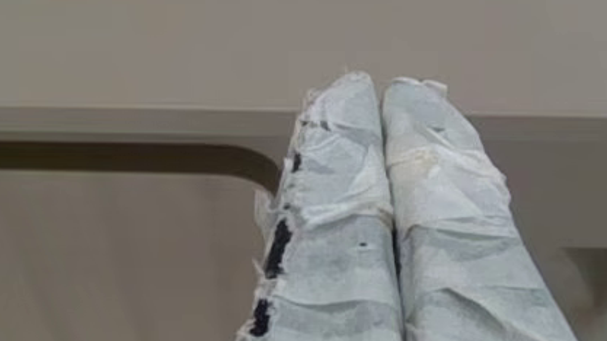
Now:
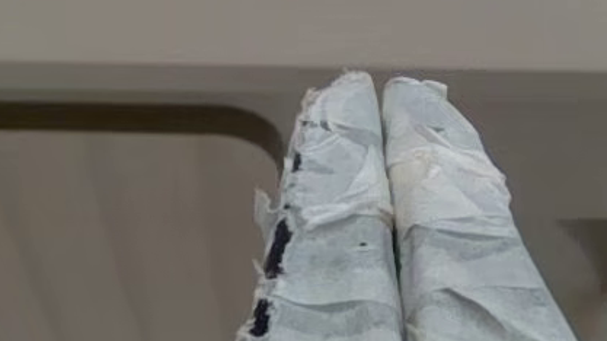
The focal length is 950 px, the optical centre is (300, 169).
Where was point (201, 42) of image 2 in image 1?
[205, 89]
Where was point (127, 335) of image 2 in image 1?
out of view
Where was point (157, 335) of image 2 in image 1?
out of view
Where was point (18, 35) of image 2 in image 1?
[30, 81]
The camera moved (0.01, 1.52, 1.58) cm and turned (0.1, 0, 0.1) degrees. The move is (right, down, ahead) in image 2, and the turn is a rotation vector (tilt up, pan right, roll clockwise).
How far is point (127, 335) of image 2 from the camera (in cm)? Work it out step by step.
In image 1: out of view, so can't triangulate
Depth by eye ≈ 46.2 cm
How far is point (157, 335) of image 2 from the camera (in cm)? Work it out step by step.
In image 1: out of view, so can't triangulate
Depth by eye ≈ 46.1 cm
